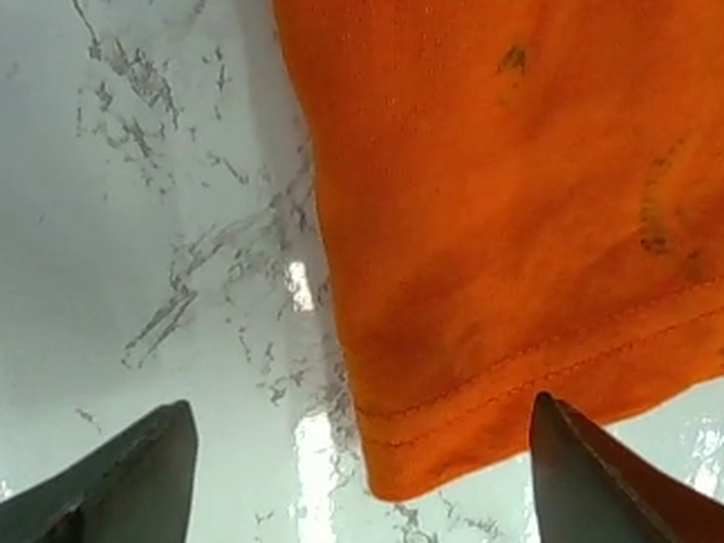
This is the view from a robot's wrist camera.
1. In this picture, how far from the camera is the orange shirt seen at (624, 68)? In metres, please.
0.154
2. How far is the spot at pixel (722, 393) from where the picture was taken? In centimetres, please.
21.3
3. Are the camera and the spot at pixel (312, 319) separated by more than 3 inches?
yes
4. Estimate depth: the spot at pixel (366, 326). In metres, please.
0.155
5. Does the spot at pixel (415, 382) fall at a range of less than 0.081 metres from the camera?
no
